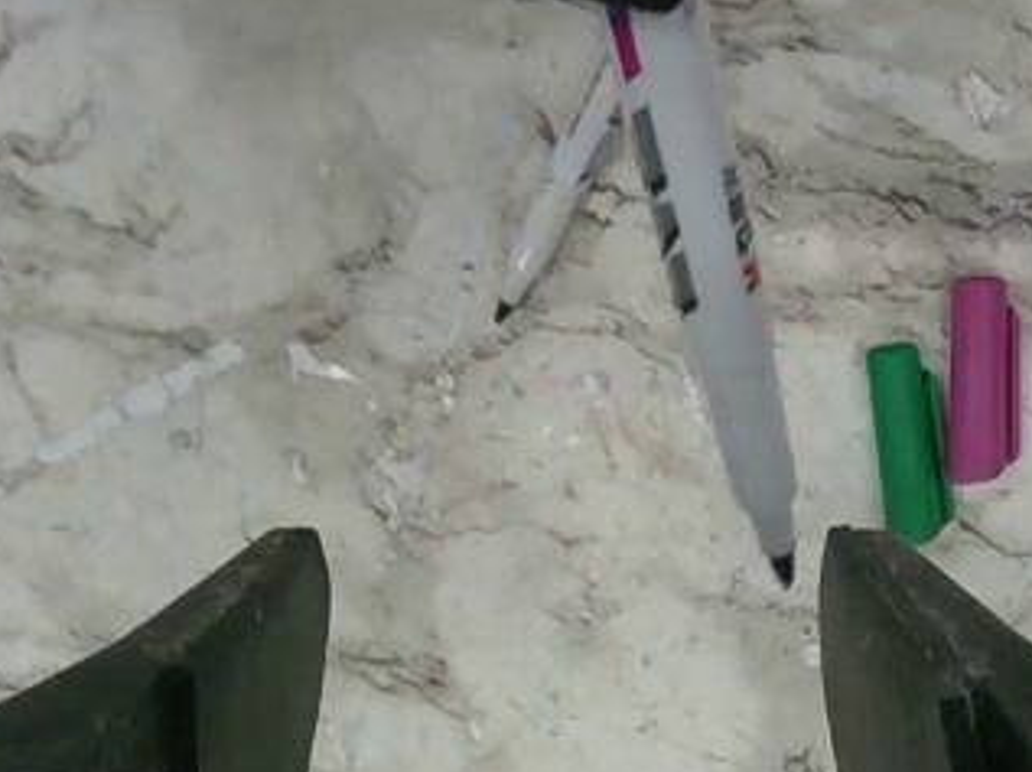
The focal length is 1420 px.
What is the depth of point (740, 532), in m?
0.310
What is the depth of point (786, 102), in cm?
29.1
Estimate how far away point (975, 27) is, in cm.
28.1
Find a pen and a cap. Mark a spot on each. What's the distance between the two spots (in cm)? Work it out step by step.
Pen: at (577, 161), depth ~ 29.4 cm
Cap: at (981, 311), depth ~ 28.2 cm
Offset across the image ~ 8.7 cm
Depth offset = 29.4 - 28.2 = 1.2 cm
Straight-line distance = sqrt(offset across the image**2 + depth offset**2) = sqrt(8.7**2 + 1.2**2) = 8.8 cm
